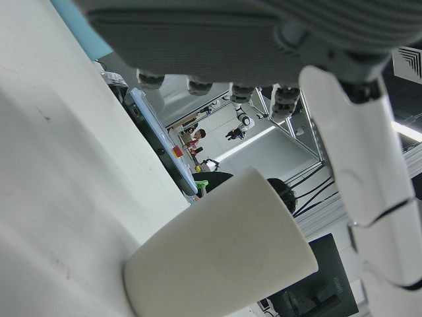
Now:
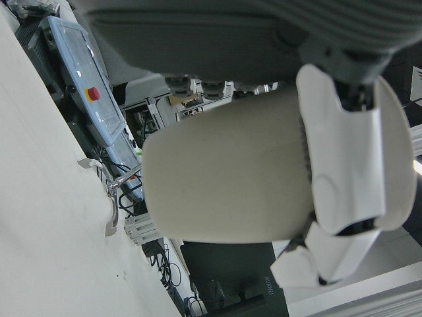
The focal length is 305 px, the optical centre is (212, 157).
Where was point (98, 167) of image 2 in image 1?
hidden
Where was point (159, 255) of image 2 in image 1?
hidden
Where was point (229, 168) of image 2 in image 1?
out of view
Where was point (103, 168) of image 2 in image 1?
hidden
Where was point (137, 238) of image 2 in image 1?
hidden
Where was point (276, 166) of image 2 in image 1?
out of view
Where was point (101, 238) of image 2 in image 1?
hidden
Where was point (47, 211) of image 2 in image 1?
hidden
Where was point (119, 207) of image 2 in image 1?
hidden
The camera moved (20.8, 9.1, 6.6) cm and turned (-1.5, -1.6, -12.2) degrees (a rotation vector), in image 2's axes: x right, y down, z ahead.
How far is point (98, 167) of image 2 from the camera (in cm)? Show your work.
In image 1: hidden, so can't triangulate
Depth ≈ 64.3 cm
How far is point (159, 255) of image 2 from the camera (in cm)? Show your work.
In image 1: hidden, so can't triangulate
Depth ≈ 97.8 cm
